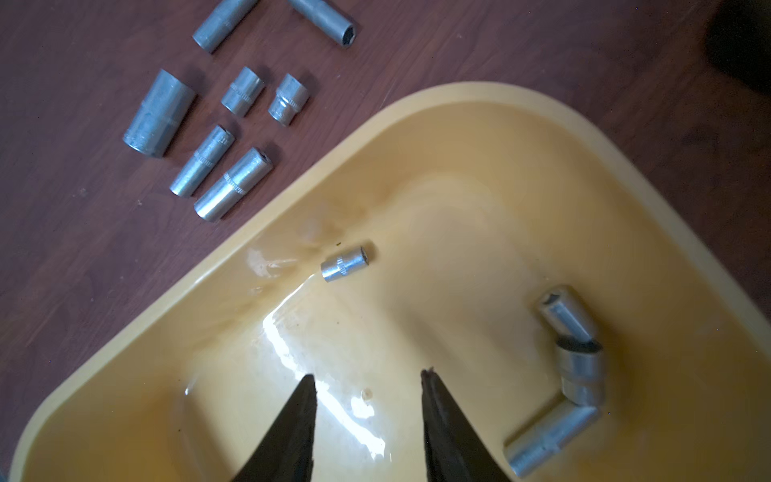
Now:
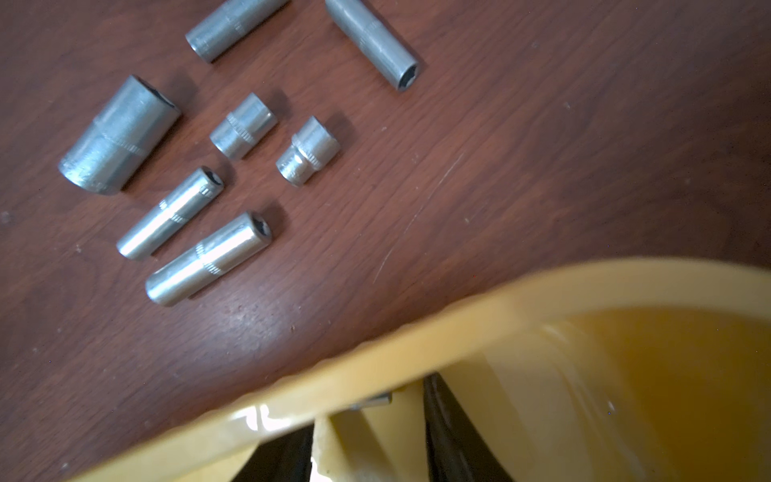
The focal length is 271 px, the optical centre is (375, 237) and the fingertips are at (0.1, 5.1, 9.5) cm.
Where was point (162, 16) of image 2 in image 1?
[171, 26]
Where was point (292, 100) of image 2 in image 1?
[273, 69]
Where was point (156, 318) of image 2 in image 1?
[203, 237]
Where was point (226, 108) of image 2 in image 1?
[228, 82]
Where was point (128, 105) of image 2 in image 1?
[163, 89]
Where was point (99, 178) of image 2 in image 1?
[150, 145]
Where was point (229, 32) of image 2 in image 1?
[222, 28]
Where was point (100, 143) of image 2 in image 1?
[148, 118]
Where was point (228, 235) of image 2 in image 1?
[244, 164]
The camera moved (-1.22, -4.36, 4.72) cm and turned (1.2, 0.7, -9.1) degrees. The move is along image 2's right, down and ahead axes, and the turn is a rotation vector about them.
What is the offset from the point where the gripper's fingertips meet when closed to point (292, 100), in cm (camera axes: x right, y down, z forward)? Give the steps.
Same point in image 1: (273, 69)
Lens distortion: small, but non-square pixels can throw off triangulation
Estimated depth ≈ 11.1 cm
Right of the camera ≈ -3.4 cm
Down from the camera ≈ -5.2 cm
From the fingertips = (right, down, depth) - fingertips = (-3.4, -5.2, 11.1) - (0.1, 5.1, 9.5) = (-3.5, -10.3, 1.6) cm
Between the fingers? no
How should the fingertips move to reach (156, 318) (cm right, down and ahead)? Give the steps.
Same point in image 1: (203, 237)
Lens distortion: small
Corrected for the turn = (203, 237) rotated by (-1.2, -0.7, 9.1) degrees = (200, 215)
Parallax in y = 215 - 318 = -103 px
Pixels from centre = 215 - 237 = -22 px
Depth = (focal length * move down - pixels from centre * move ahead) / parallax = (271 * (-4.36) - (-22) * 4.72) / (-103) = (-1181.56 - (-103.84)) / (-103) = -1077.72 / (-103) = 10.5 cm
Right of the camera ≈ -8.5 cm
Down from the camera ≈ 2.9 cm
From the fingertips = (right, down, depth) - fingertips = (-8.5, 2.9, 10.5) - (0.1, 5.1, 9.5) = (-8.6, -2.2, 1.0) cm
Between the fingers? no
